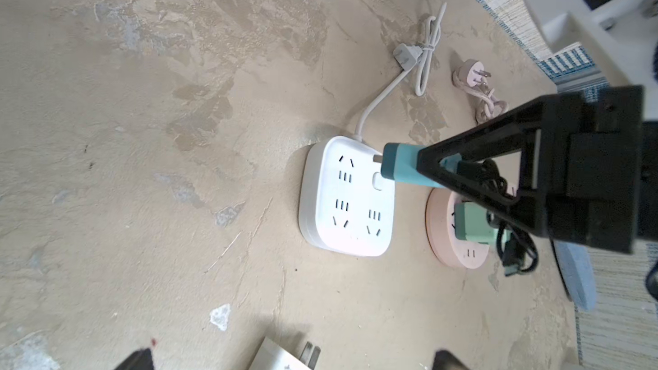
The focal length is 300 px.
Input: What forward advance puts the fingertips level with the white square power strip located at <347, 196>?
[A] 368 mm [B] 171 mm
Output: [B] 171 mm
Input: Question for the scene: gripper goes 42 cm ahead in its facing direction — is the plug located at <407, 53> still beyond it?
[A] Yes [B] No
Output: [B] No
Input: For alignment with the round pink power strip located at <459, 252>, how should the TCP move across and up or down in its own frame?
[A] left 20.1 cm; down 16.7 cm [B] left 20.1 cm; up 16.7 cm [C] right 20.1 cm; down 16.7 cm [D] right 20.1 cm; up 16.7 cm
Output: [C] right 20.1 cm; down 16.7 cm
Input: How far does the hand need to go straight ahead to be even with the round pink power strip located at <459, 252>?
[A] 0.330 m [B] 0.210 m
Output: [B] 0.210 m
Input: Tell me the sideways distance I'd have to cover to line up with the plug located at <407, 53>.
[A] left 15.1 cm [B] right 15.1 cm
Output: [B] right 15.1 cm
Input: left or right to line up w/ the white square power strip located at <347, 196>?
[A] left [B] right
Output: [B] right
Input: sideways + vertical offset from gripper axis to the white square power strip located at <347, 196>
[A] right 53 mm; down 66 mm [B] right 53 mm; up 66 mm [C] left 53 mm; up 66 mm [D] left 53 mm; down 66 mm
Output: [A] right 53 mm; down 66 mm
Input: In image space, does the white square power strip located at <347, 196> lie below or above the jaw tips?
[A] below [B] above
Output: [B] above
